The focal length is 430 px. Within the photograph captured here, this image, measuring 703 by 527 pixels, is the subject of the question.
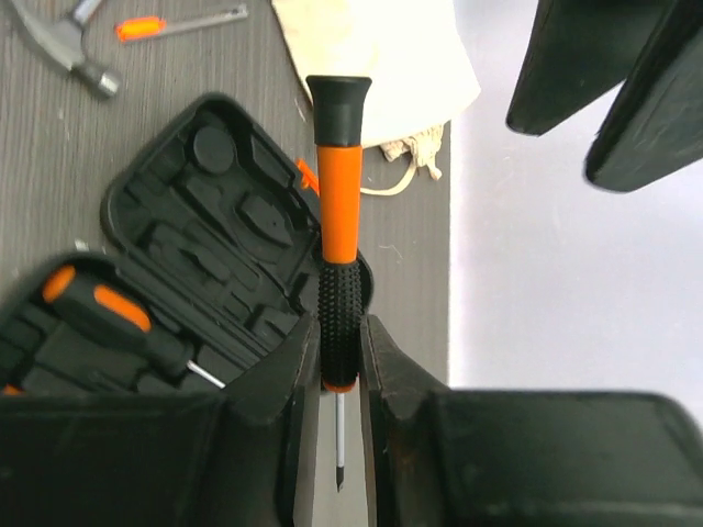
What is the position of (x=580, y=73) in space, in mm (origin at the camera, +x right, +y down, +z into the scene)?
(79, -66, 144)

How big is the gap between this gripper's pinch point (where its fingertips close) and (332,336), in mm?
23

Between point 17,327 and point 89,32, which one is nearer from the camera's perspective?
point 17,327

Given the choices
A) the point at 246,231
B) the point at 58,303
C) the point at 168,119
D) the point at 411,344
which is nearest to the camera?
the point at 58,303

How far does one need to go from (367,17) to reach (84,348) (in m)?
0.41

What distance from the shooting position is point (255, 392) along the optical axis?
0.08 meters

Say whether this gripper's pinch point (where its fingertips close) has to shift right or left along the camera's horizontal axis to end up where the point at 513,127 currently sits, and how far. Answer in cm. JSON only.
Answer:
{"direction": "right", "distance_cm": 6.3}

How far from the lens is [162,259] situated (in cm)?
27.7

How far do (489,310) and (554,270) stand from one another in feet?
0.35

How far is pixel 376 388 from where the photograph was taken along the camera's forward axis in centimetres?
8.2

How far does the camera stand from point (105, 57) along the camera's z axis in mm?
283

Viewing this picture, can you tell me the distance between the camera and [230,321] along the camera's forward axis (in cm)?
31.1

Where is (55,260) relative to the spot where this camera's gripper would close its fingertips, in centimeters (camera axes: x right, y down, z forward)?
(-15.3, -2.2, 7.9)

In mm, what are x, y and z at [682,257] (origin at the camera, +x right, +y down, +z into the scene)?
(394, -13, 499)

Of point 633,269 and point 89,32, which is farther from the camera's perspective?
point 633,269

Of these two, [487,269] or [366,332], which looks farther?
[487,269]

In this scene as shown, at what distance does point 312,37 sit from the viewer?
0.42 meters

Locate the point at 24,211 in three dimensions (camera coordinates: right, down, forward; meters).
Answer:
(-0.185, -0.033, 0.246)

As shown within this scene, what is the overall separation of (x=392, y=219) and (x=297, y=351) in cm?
44.9

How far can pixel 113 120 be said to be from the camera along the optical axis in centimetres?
28.5

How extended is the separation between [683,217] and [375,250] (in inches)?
14.35

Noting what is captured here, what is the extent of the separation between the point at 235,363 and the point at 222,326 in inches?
1.29

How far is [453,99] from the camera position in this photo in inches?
20.99

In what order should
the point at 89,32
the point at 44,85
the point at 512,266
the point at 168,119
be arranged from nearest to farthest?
the point at 44,85 < the point at 89,32 < the point at 168,119 < the point at 512,266

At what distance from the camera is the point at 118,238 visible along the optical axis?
0.25 meters

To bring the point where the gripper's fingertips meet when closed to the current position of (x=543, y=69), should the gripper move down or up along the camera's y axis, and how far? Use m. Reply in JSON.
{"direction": "up", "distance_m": 0.085}

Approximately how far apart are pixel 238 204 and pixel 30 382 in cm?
18.3
